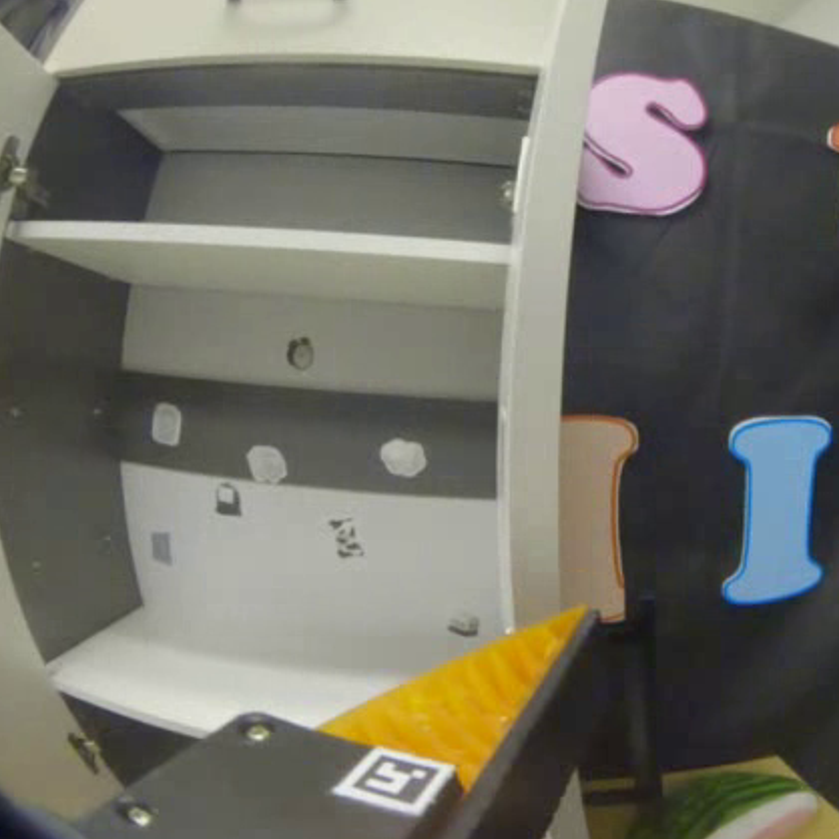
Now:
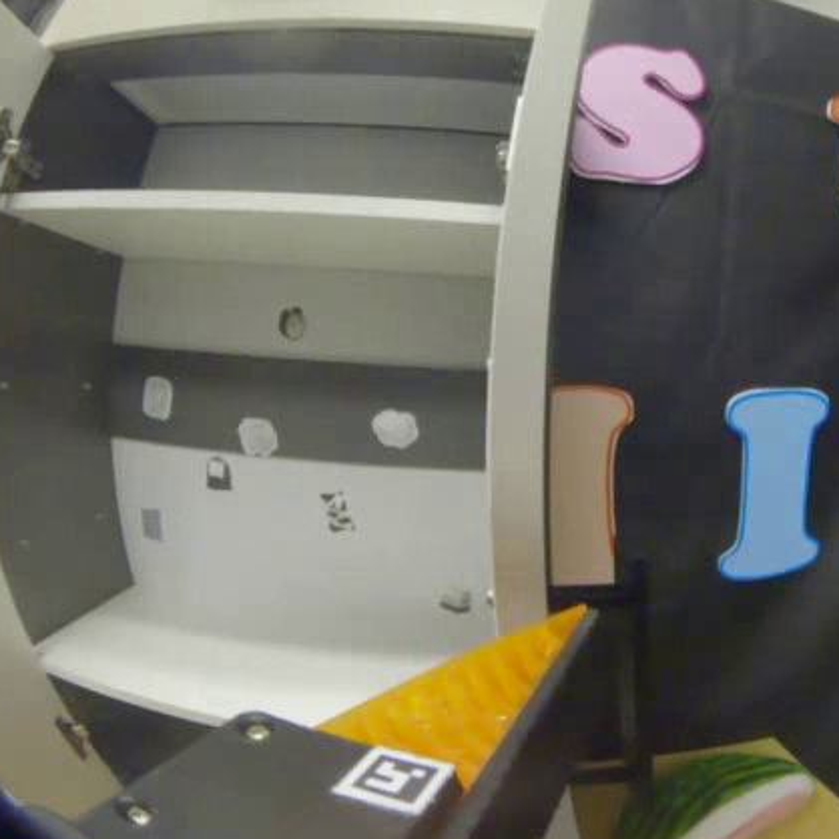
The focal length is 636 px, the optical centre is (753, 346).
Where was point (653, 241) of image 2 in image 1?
[656, 272]
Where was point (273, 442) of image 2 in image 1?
[282, 469]
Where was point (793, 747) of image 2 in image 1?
[797, 765]
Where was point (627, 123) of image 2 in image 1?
[630, 154]
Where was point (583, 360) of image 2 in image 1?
[589, 390]
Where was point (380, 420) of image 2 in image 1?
[388, 449]
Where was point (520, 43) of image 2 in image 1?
[525, 79]
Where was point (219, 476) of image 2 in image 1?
[229, 502]
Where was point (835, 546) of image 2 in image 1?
[838, 570]
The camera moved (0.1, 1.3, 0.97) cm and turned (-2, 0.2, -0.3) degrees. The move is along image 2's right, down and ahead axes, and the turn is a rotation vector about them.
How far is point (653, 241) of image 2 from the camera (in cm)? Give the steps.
In image 1: (656, 272)
Lens distortion: too large to triangulate
Estimated depth ≈ 78.7 cm
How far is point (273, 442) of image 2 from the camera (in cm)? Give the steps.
In image 1: (282, 469)
Lens distortion: too large to triangulate
Estimated depth ≈ 50.0 cm
